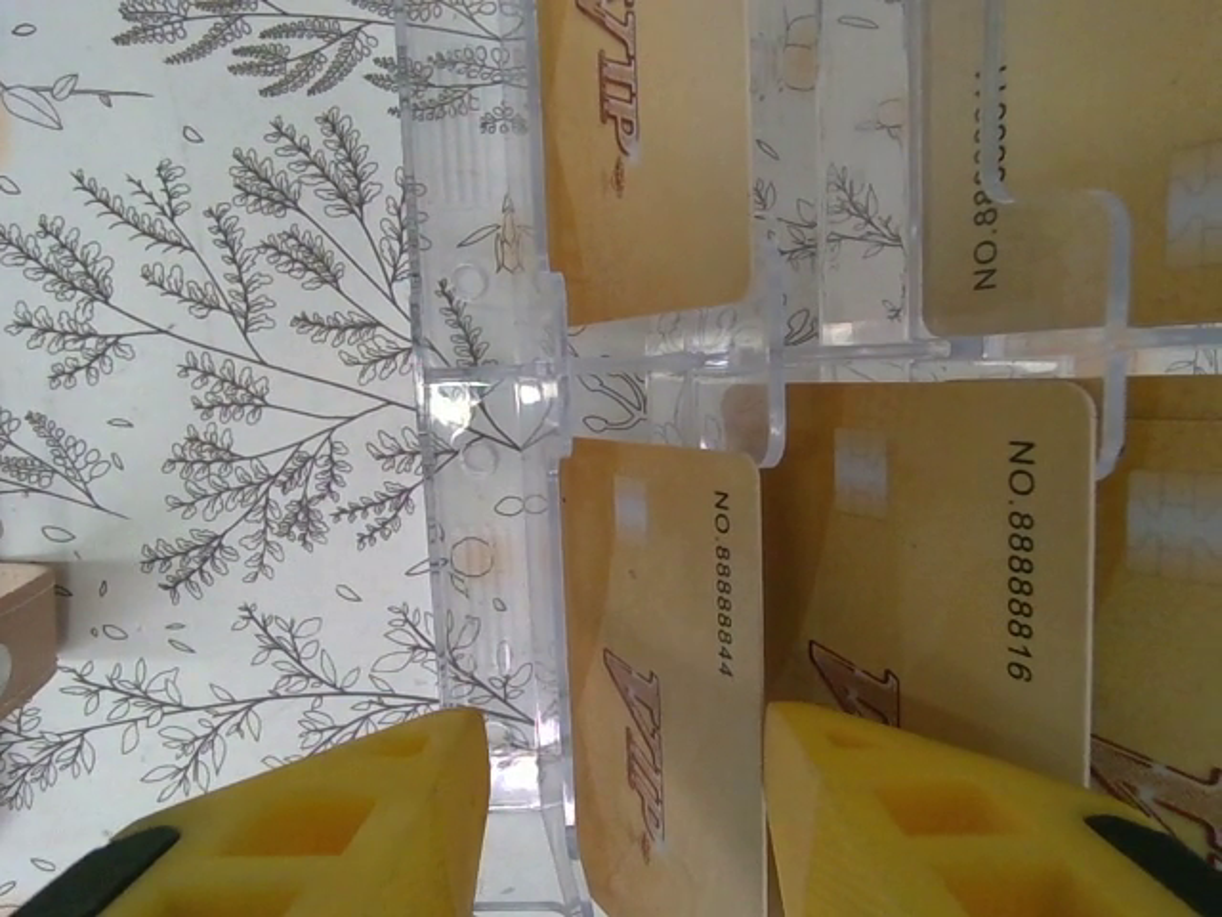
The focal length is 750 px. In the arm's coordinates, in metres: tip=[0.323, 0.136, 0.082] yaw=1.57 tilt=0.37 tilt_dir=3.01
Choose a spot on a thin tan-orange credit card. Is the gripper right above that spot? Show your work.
Thin tan-orange credit card: pixel (930, 507)
Going straight down, the gripper lands at: (616, 677)
Error right in the image ≈ 0.035 m
Error up in the image ≈ 0.030 m
Image right, in the arm's axes = (cos(yaw), sin(yaw)) = (cos(1.57), sin(1.57)) = (0.001, 1.000)
Image up, in the arm's axes = (-sin(yaw), cos(yaw)) = (-1.000, 0.001)
Move = error right × image right + error up × image up = 0.035 × (0.001, 1.000) + 0.030 × (-1.000, 0.001) = (-0.030, 0.035) m
Goal = tip + move = (0.323, 0.136) + (-0.030, 0.035) = (0.293, 0.171) m
Distance to move = √((-0.030)² + 0.035²) = 0.046 m
Lined up (within 0.02 m)? 0.046 ≥ 0.02, so no
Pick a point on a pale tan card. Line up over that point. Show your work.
Pale tan card: pixel (659, 516)
Going straight down, the gripper lands at: (616, 677)
Error right in the image ≈ 0.006 m
Error up in the image ≈ 0.026 m
Image right, in the arm's axes = (cos(yaw), sin(yaw)) = (cos(1.57), sin(1.57)) = (0.001, 1.000)
Image up, in the arm's axes = (-sin(yaw), cos(yaw)) = (-1.000, 0.001)
Move = error right × image right + error up × image up = 0.006 × (0.001, 1.000) + 0.026 × (-1.000, 0.001) = (-0.026, 0.006) m
Goal = tip + move = (0.323, 0.136) + (-0.026, 0.006) = (0.297, 0.142) m
Distance to move = √((-0.026)² + 0.006²) = 0.027 m
Already lined up (within 0.02 m)? 0.027 ≥ 0.02, so no
